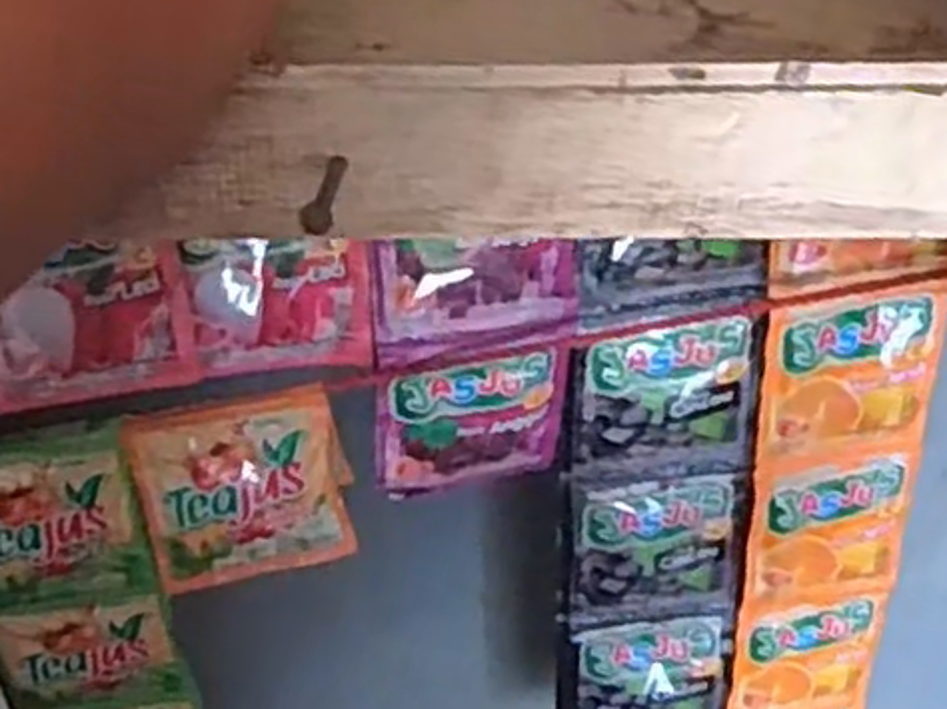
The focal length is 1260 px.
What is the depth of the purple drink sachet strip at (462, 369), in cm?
46.8
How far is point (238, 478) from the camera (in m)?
0.457
